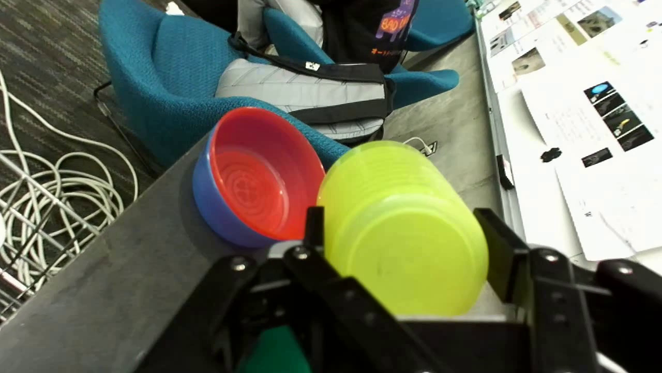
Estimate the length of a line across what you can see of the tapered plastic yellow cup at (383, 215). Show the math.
True size ~ 8.8 cm
Edge pixels: (333, 165), (472, 304)
Apparent size = sqrt((472 - 333)**2 + (304 - 165)**2) = 197 px
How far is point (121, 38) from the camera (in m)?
0.718
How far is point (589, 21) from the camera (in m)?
1.558
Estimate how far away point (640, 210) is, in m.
0.821
